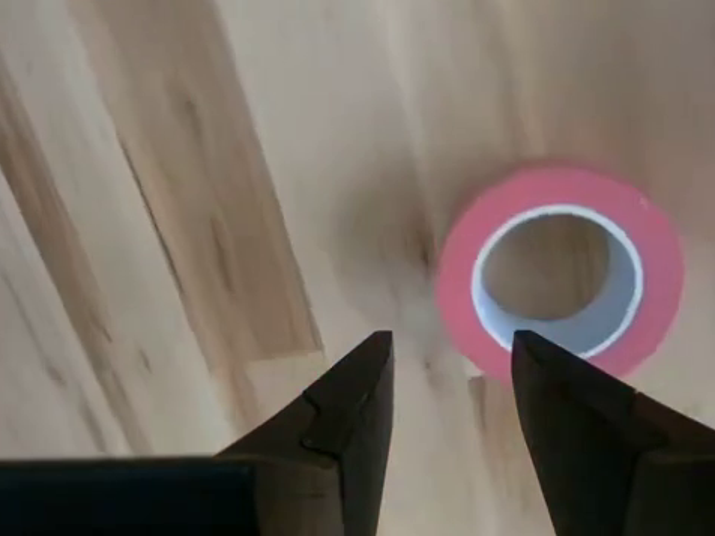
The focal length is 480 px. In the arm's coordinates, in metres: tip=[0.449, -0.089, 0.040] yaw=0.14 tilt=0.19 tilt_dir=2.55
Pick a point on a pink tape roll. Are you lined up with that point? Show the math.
Pink tape roll: at (558, 277)
Where the gripper would land: (463, 317)
Offset right in the picture ≈ 0.027 m
Offset up in the picture ≈ 0.006 m
Picture right, in the arm's axes = (cos(yaw), sin(yaw)) = (cos(0.14), sin(0.14)) = (0.990, 0.140)
Picture up, in the arm's axes = (-sin(yaw), cos(yaw)) = (-0.140, 0.990)
Move = offset right × picture right + offset up × picture up = 0.027 × (0.990, 0.140) + 0.006 × (-0.140, 0.990) = (0.026, 0.010) m
Goal = tip + move = (0.449, -0.089) + (0.026, 0.010) = (0.475, -0.079) m
Distance to move = √(0.026² + 0.010²) = 0.028 m
Lined up (within 0.02 m)? 0.028 ≥ 0.02, so no
